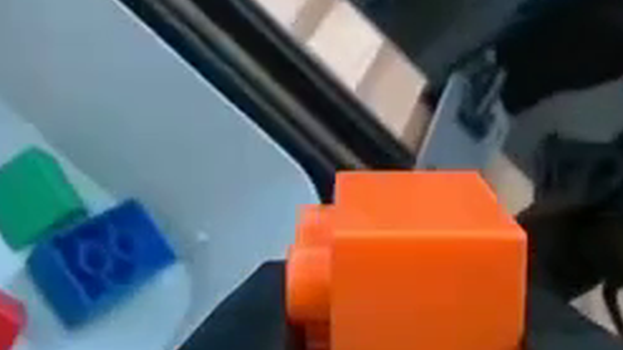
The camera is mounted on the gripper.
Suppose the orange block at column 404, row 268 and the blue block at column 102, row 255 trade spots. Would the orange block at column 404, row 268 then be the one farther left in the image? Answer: Yes
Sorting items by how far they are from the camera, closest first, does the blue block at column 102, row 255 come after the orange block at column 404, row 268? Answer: Yes
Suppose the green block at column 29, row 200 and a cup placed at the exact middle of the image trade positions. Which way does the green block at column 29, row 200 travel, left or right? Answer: Right
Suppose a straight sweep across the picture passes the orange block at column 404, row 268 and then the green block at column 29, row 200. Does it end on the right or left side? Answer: Left
